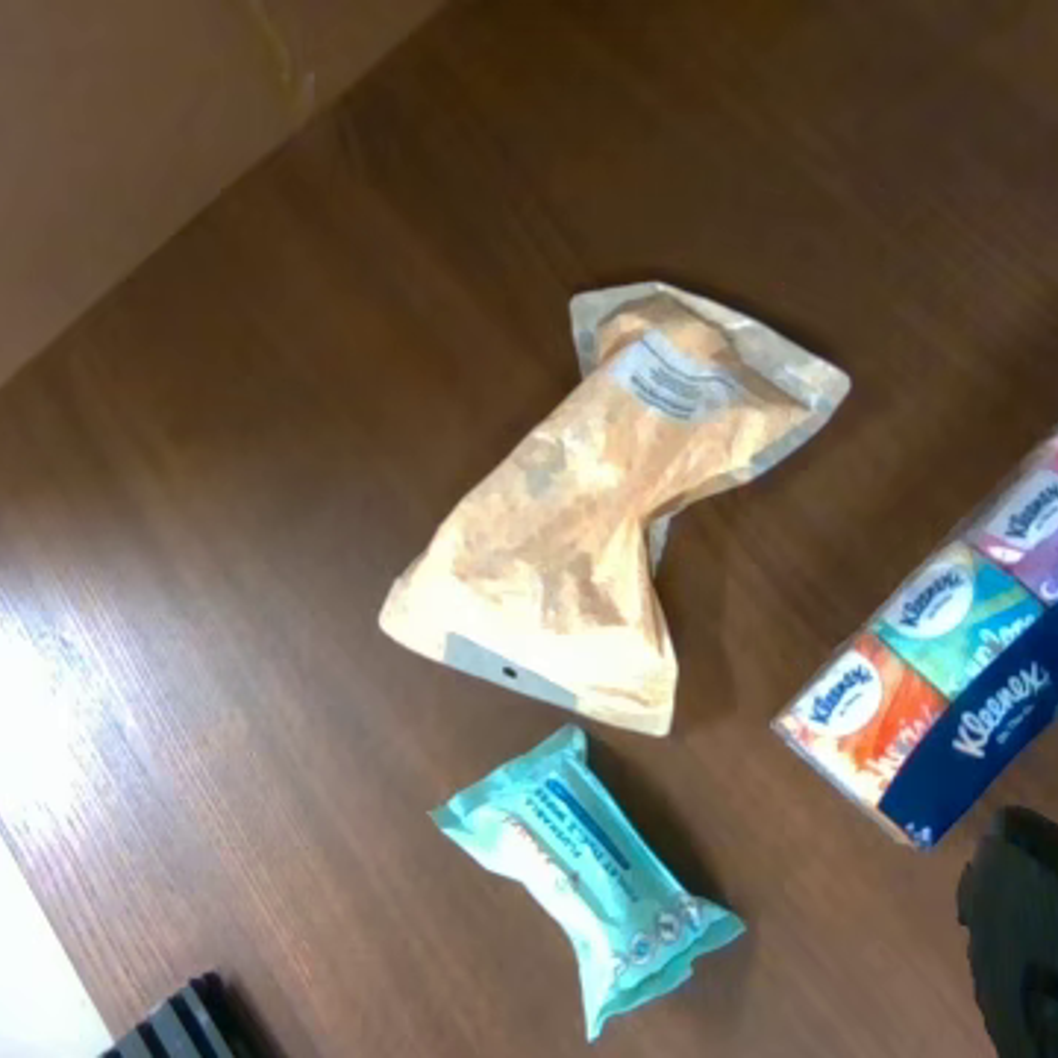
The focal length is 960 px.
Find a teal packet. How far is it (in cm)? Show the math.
Pixel: (533, 821)
Edges: (509, 761), (671, 989)
Span in the image = √((671 − 509)² + (989 − 761)²) = 280 px
Real span ≈ 11.5 cm
Distance = focal length × real span / span in the image = 960 × 11.5 / 280 = 39.4 cm
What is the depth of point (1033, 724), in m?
0.367
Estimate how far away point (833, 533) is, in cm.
44.7
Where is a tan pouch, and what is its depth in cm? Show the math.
Pixel: (524, 603)
Edges: (514, 689), (716, 303)
Span in the image = √((716 − 514)² + (689 − 303)²) = 436 px
Real span ≈ 21.5 cm
Distance = focal length × real span / span in the image = 960 × 21.5 / 436 = 47.3 cm
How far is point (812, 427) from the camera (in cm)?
44.9
